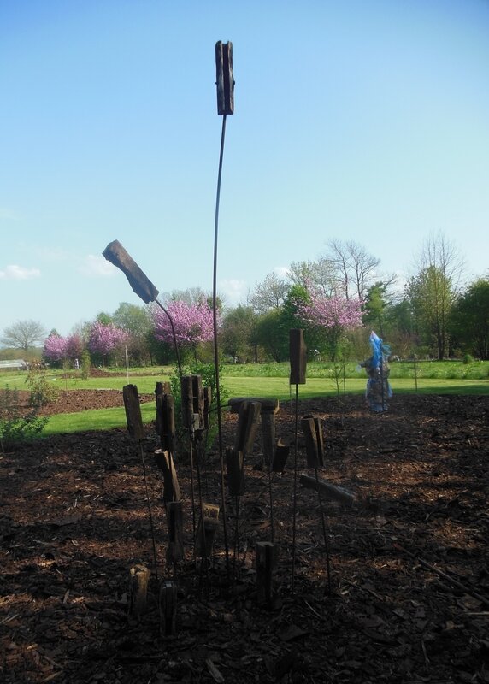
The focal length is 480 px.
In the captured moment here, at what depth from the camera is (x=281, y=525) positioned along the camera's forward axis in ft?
10.1

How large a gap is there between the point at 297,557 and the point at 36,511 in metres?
2.06

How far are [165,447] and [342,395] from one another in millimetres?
9267

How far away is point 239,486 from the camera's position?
6.61ft

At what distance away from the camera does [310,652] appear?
5.65ft

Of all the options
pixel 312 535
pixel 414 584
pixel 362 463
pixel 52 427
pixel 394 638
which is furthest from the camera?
pixel 52 427

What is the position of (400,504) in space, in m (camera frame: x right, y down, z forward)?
(1.13, 1.17, 3.45)

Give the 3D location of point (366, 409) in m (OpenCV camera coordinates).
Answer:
(2.17, 1.19, 8.50)

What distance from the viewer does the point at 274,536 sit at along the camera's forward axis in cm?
291

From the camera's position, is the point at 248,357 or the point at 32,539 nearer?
the point at 32,539

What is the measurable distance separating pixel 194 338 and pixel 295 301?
899cm

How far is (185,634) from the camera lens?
5.96 ft

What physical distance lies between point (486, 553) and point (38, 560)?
2456mm

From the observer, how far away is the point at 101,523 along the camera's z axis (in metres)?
3.19

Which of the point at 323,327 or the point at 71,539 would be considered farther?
the point at 323,327

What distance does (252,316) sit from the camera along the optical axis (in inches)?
1224

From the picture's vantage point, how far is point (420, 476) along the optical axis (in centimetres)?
421

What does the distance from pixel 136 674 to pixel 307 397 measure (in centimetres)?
927

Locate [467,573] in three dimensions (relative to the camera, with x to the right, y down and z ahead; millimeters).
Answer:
(1113, 1156, 2391)

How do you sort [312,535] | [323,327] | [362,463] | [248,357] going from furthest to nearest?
[248,357]
[323,327]
[362,463]
[312,535]

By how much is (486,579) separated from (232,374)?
18794 mm

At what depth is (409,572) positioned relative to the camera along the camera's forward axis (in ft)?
7.83

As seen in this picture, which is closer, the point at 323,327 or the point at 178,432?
the point at 178,432
